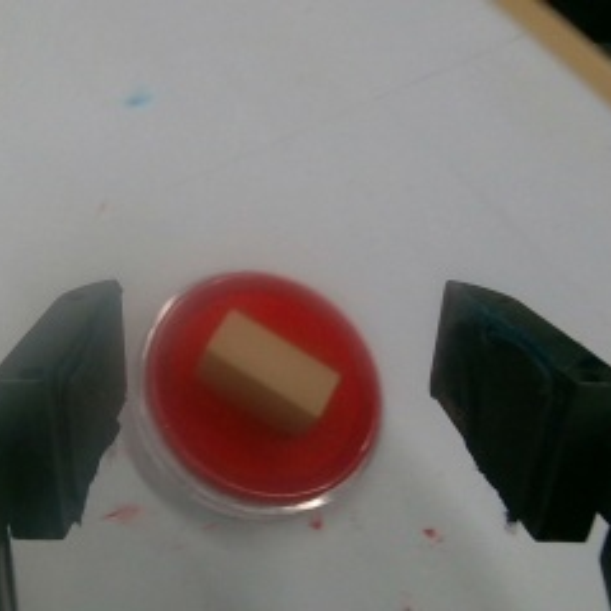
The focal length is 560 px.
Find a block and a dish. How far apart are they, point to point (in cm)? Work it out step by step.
Block: at (268, 370), depth: about 14.4 cm
Dish: at (207, 446), depth: about 15.4 cm
Difference in the image plane: about 2.8 cm
Depth difference = 15.4 - 14.4 = 1.0 cm
Total distance = sqrt(difference in the image plane^2 + depth difference^2) = sqrt(2.8^2 + 1.0^2) = 3.0 cm
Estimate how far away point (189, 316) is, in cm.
17.2
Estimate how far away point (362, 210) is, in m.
0.232
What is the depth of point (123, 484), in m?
0.158
